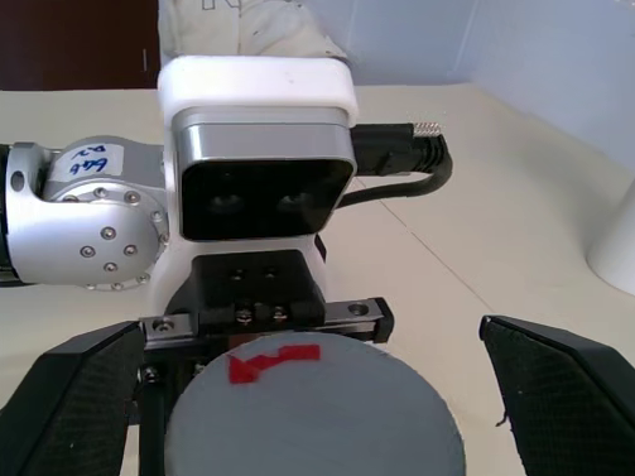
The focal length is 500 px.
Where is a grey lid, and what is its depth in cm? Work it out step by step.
Position in the image: (317, 475)
Opposite edges: (167, 464), (463, 464)
Apparent size = 463 - 167 = 296 px
Real size ≈ 4.2 cm
Depth = focal length * real size / apparent size = 500 * 4.2 / 296 = 7.1 cm
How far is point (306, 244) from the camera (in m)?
0.15
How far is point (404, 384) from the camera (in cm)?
8.1
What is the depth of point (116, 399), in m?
0.09
